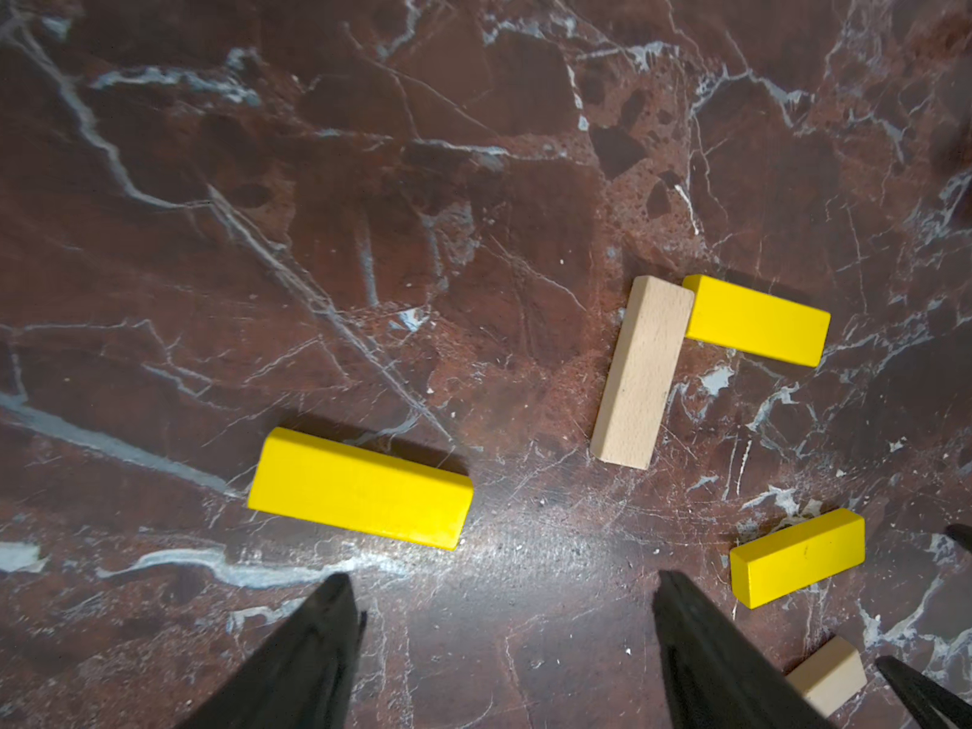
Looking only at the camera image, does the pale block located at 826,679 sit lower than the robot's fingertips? Yes.
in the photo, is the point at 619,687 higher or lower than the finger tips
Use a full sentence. The point at 619,687 is lower in the photo.
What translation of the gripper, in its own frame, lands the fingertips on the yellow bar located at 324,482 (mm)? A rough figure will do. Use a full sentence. Go 77 mm to the left, 32 mm down and 70 mm forward.
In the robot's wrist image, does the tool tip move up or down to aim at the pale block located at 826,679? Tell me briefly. Move down in the image.
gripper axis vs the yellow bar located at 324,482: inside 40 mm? no
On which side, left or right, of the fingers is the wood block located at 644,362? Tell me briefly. Looks like right.
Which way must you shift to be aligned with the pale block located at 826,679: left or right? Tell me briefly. It's right for the pale block located at 826,679.
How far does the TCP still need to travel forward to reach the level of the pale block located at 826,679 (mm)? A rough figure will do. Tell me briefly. 88 mm ahead.
